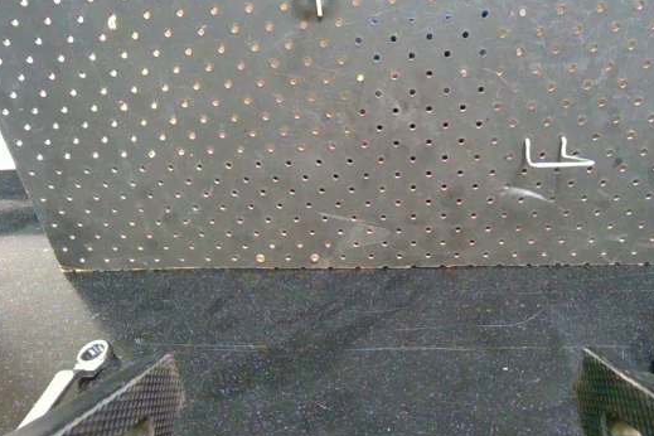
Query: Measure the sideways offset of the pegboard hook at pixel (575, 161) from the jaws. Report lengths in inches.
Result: right: 6.0
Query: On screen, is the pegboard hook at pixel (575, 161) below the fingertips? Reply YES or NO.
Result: NO
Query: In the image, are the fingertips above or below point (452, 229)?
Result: below
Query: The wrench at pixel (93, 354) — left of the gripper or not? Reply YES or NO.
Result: YES
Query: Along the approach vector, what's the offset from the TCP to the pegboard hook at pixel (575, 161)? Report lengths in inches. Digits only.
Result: 10.0
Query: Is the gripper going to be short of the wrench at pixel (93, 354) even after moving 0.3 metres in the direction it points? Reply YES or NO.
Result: NO
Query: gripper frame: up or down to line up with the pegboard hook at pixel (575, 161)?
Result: down
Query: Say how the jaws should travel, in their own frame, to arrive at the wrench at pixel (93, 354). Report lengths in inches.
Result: left: 8.6 / down: 6.0 / forward: 5.8
